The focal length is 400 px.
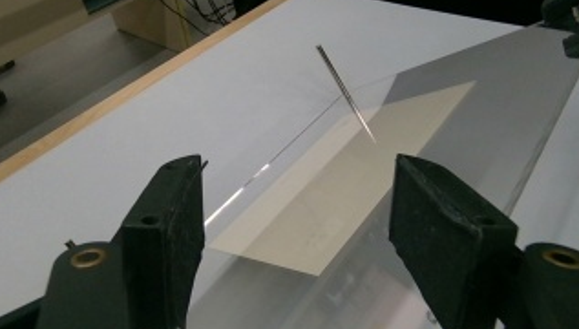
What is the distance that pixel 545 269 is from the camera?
0.065 m

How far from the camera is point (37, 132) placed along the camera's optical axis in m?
1.454

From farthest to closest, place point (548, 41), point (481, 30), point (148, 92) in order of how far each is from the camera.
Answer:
point (481, 30), point (148, 92), point (548, 41)

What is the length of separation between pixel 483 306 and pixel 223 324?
0.235 m

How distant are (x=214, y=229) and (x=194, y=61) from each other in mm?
295

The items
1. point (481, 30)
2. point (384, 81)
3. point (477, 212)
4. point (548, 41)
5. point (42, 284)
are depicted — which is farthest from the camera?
point (481, 30)

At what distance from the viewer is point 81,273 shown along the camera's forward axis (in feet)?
0.201

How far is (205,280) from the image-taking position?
0.305 metres

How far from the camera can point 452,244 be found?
3.02 inches

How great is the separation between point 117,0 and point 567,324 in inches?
65.21

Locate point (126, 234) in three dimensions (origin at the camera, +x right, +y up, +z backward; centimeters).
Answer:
(-2.9, -1.2, -6.8)

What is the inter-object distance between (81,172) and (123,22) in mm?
1808

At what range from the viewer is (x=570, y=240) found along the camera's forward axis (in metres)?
0.312

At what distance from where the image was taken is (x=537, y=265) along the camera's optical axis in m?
0.066

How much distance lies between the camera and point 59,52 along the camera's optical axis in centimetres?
190.2

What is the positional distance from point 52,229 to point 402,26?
19.72 inches

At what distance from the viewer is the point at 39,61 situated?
184.7cm

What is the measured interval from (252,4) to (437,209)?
1540mm

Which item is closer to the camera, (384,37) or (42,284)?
(42,284)

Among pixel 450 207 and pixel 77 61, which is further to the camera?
pixel 77 61

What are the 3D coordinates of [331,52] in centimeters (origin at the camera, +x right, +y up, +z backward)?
(5.4, 14.9, -53.1)

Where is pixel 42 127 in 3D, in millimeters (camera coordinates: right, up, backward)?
(-970, 147, -1477)

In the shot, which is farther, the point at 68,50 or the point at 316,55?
the point at 68,50
